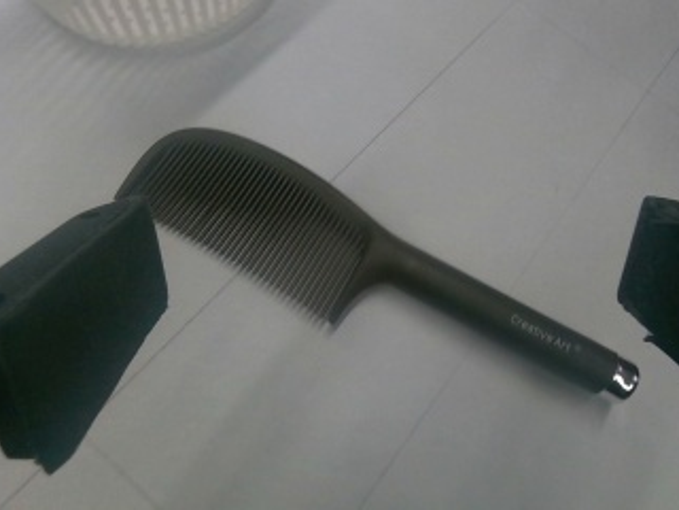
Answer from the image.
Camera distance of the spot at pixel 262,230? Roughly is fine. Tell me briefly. Around 193 millimetres.
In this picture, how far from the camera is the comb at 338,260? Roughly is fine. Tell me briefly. The camera is 188 millimetres from the comb at 338,260.
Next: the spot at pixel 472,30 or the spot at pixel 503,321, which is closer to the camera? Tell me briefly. That's the spot at pixel 503,321.
